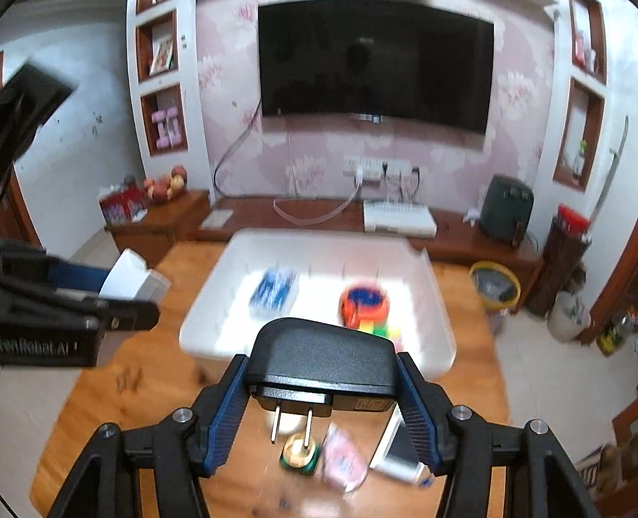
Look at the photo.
Where along the depth axis is the matte black charger at x=323, y=365, counting from the camera, in cm? around 9.7 centimetres
What depth would a depth sensor at the camera report for the spot at x=515, y=211, in cm? around 102.1 centimetres
What's the z-distance of the spot at x=491, y=221 from the camera, in cm? around 112.8 centimetres
